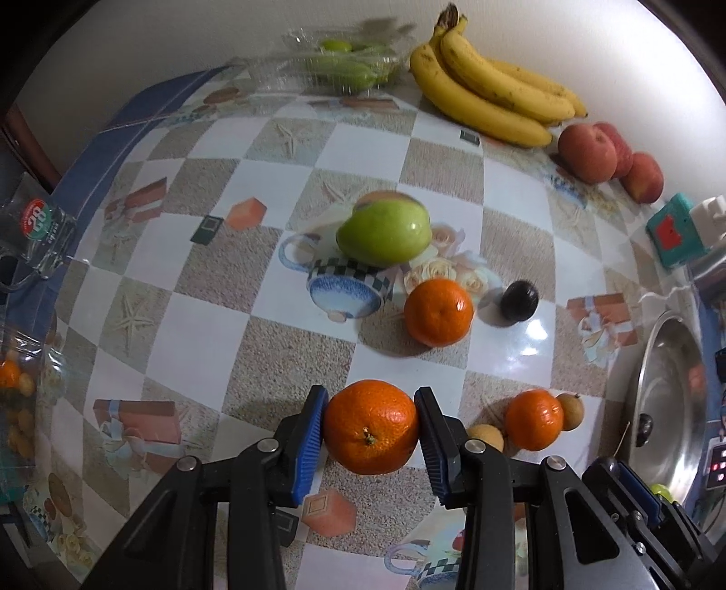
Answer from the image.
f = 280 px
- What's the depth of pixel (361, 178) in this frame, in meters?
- Approximately 0.192 m.
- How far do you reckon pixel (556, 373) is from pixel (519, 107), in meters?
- Just about 0.250 m.
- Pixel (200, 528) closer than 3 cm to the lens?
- no
